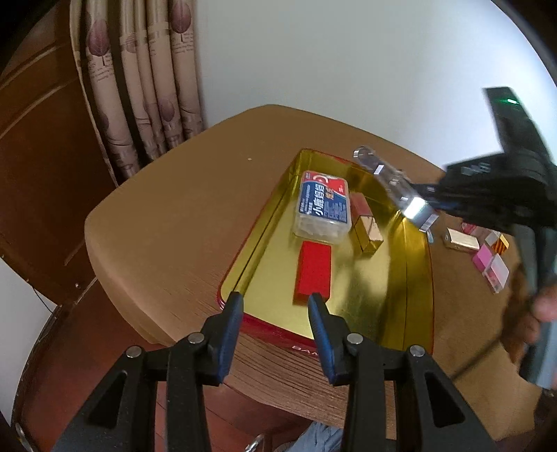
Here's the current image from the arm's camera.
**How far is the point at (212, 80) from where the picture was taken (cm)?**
Approx. 58.9 centimeters.

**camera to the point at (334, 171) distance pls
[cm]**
Approx. 28.5 centimeters.

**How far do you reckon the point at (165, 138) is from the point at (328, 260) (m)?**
Approx. 0.780 meters.

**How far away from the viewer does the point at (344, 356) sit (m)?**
Approx. 0.068 meters.

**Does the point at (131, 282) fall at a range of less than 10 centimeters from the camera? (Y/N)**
N.

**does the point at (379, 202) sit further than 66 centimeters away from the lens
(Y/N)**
N.

